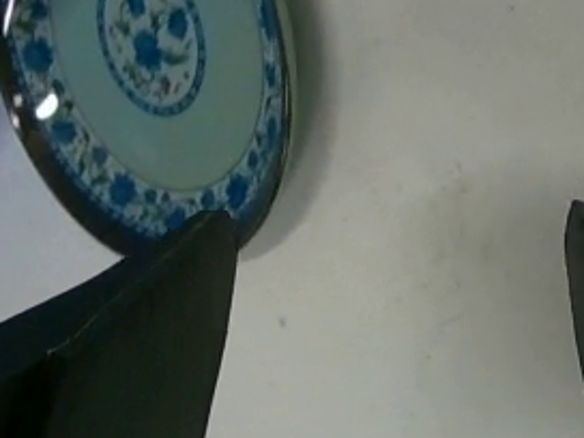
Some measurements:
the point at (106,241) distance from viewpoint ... 12.4 in
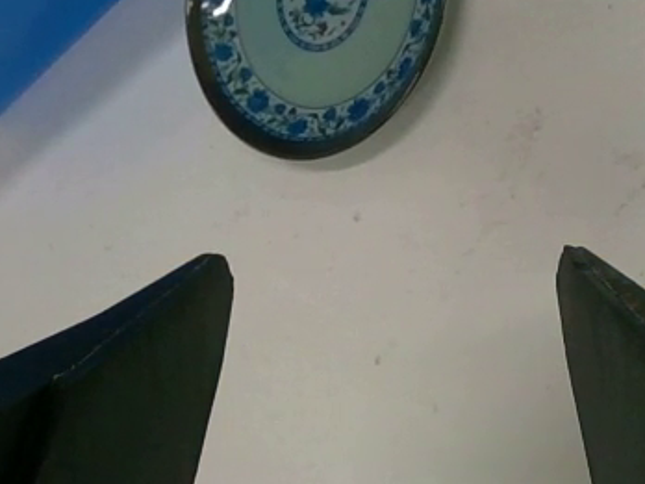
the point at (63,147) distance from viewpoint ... 18.3 in
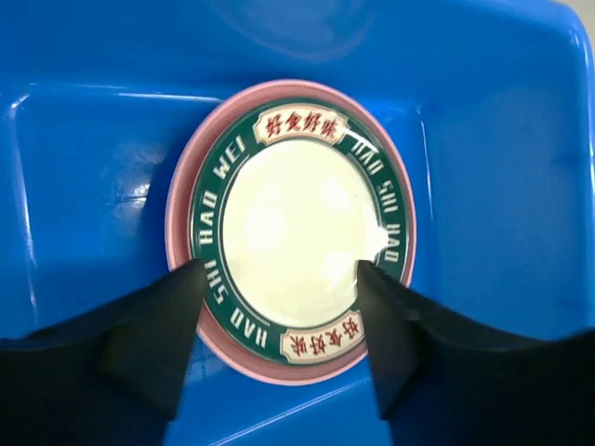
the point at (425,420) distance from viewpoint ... 3.1 in
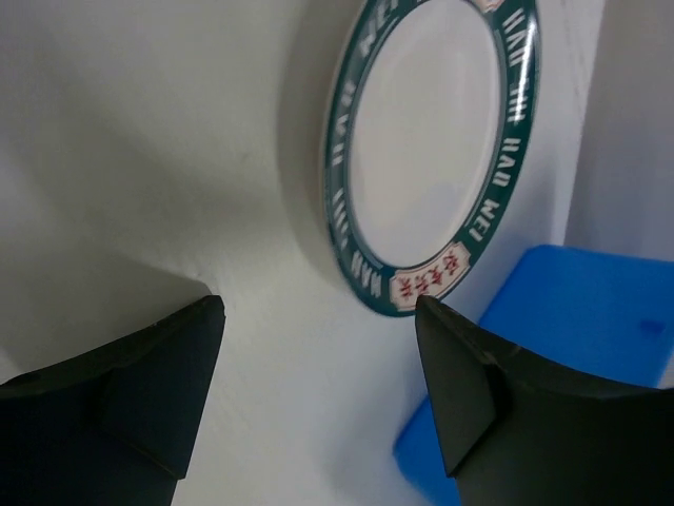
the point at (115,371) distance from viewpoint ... 3.1 in
